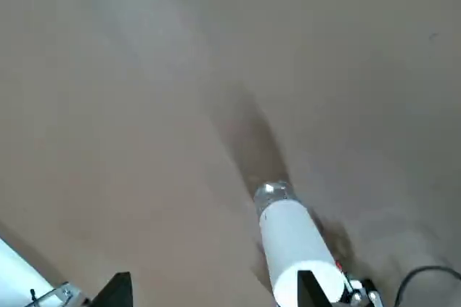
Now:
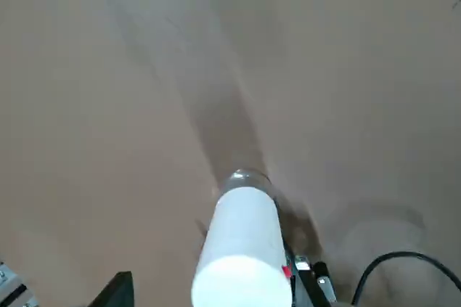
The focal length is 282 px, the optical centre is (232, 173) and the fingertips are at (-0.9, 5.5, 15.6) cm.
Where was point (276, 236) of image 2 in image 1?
[321, 243]
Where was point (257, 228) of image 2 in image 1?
[308, 236]
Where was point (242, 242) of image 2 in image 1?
[303, 249]
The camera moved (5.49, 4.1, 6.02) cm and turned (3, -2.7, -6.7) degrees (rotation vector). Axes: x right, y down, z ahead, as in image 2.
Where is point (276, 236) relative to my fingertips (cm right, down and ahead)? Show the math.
Match in image 1: (321, 243)
Lens distortion: small
Corrected for the turn = (321, 243) rotated by (-3, 2.7, 6.7) degrees = (327, 271)
Parallax in x = 327 - 276 = 51 px
Pixels from centre = 327 - 232 = 95 px
Depth = (focal length · move right - pixels from centre · move ahead) / parallax = (282 · 5.49 - 95 · 6.02) / 51 = (1548.18 - 571.9) / 51 = 976.28 / 51 = 19.1 cm
Right of the camera = (x - centre x) · depth / focal length = (276 - 232) · 19.1 / 282 = 3.0 cm
Down from the camera = (y - centre y) · depth / focal length = (236 - 173) · 19.1 / 282 = 4.3 cm
From the fingertips = (right, down, depth) - fingertips = (3.0, 4.3, 19.1) - (-0.9, 5.5, 15.6) = (3.9, -1.2, 3.5) cm
Between the fingers? no
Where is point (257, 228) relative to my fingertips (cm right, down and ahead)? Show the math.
Match in image 1: (308, 236)
Lens distortion: small
Corrected for the turn = (308, 236) rotated by (-3, 2.7, 6.7) degrees = (315, 262)
Parallax in x = 315 - 257 = 58 px
Pixels from centre = 315 - 232 = 83 px
Depth = (focal length · move right - pixels from centre · move ahead) / parallax = (282 · 5.49 - 83 · 6.02) / 58 = (1548.18 - 499.66) / 58 = 1048.52 / 58 = 18.1 cm
Right of the camera = (x - centre x) · depth / focal length = (257 - 232) · 18.1 / 282 = 1.6 cm
Down from the camera = (y - centre y) · depth / focal length = (228 - 173) · 18.1 / 282 = 3.5 cm
From the fingertips = (right, down, depth) - fingertips = (1.6, 3.5, 18.1) - (-0.9, 5.5, 15.6) = (2.5, -2.0, 2.5) cm
Between the fingers? no
